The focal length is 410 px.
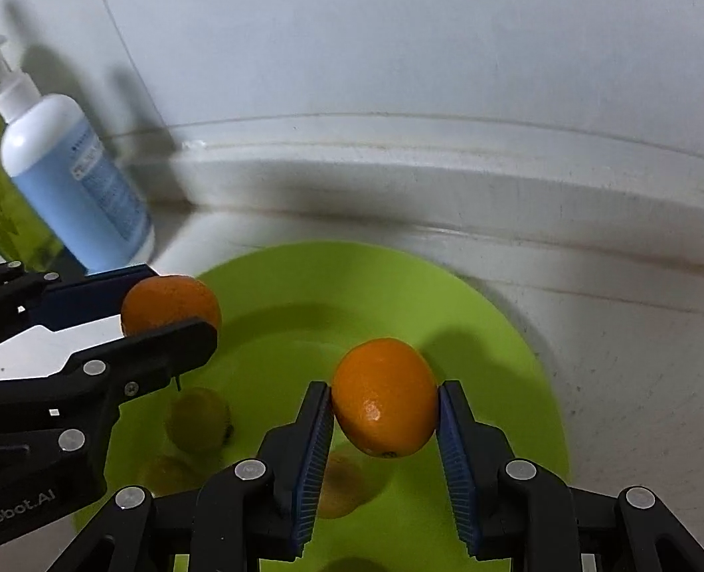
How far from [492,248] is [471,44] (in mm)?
106

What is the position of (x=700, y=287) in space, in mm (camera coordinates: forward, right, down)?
(161, 186, 1)

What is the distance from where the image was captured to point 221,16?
6.60 inches

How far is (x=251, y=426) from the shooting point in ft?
0.56

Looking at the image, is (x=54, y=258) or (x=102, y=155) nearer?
(x=102, y=155)

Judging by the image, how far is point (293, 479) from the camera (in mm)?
77

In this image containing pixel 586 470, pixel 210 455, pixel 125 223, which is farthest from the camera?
pixel 125 223

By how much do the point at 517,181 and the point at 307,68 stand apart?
0.12 metres

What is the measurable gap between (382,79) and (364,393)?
144 mm

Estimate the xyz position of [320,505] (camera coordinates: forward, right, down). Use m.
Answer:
(0.129, -0.012, 0.076)

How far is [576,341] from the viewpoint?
0.17 m

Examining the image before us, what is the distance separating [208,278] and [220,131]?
9.8cm

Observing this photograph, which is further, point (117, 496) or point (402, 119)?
point (402, 119)

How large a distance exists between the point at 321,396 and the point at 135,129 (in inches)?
10.18

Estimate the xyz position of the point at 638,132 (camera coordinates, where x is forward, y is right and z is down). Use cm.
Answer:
(14.3, 12.9, -7.0)

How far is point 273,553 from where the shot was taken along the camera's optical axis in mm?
66

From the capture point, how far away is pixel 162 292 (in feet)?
0.47

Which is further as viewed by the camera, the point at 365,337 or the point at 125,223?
the point at 125,223

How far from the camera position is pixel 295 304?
0.640 ft

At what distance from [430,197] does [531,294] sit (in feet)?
0.24

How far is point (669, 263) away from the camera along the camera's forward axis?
0.568 ft

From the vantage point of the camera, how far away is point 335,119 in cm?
20.5

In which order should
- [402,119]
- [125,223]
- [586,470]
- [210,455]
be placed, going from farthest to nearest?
1. [125,223]
2. [402,119]
3. [210,455]
4. [586,470]
